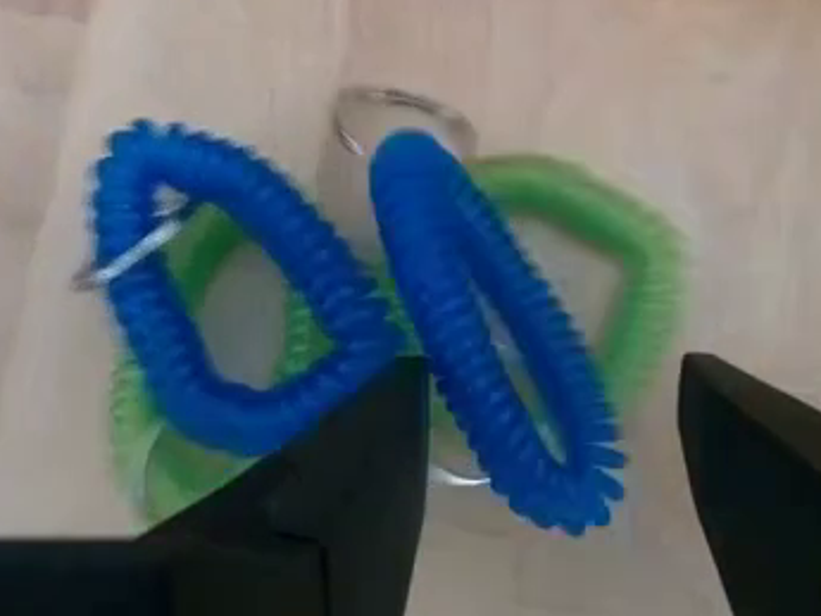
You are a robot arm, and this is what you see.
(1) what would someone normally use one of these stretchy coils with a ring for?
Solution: It's normally worn on the wrist to carry keys.
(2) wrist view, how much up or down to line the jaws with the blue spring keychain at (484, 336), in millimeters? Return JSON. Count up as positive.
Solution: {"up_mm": 4}
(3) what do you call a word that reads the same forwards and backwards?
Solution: It's called a palindrome.
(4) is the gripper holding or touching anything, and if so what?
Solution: Seems to be touching a blue coil
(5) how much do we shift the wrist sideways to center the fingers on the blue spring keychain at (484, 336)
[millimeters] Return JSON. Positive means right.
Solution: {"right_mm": -10}
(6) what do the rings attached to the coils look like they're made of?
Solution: They look like shiny, silver-coloured metal.
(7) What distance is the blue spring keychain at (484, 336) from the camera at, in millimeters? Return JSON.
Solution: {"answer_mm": 114}
